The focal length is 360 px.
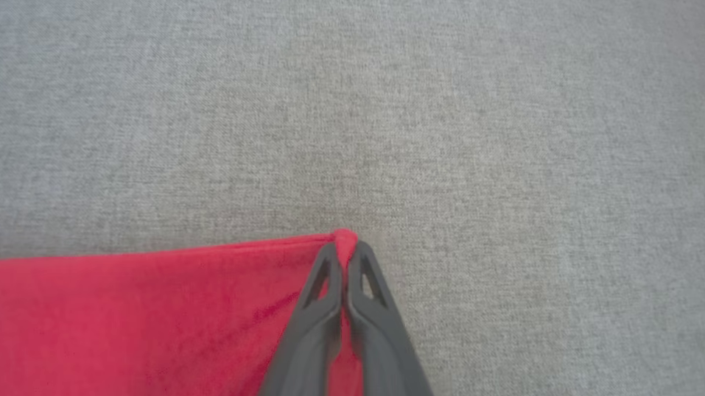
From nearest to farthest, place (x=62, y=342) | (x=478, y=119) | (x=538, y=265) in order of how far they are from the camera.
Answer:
(x=62, y=342)
(x=538, y=265)
(x=478, y=119)

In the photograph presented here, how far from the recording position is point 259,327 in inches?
4.52

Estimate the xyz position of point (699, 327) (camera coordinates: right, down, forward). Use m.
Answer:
(0.142, 0.052, 0.135)

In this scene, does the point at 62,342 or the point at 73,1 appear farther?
the point at 73,1

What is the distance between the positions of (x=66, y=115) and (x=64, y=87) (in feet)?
0.044

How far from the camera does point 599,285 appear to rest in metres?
0.135

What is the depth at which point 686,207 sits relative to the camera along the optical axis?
0.155 metres

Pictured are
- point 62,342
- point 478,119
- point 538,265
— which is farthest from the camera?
point 478,119

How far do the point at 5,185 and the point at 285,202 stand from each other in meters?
0.095

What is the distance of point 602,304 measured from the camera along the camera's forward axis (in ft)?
0.435

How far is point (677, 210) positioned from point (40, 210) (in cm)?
25.1

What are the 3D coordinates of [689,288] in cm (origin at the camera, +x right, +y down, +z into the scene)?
(14.0, 3.7, 14.1)

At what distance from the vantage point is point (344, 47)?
0.163 metres

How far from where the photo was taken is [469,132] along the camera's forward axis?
0.504 ft

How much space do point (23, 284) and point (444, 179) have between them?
14.9 centimetres

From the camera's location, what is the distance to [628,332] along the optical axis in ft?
0.426

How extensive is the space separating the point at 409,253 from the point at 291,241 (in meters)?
0.043

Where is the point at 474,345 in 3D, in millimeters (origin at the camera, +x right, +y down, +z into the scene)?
(43, 52, 121)

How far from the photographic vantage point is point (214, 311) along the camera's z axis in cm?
11.5

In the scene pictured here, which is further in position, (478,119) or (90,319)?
(478,119)

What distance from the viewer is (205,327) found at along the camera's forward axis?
0.372 ft

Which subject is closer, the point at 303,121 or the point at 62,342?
the point at 62,342

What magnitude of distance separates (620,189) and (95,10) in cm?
23.4
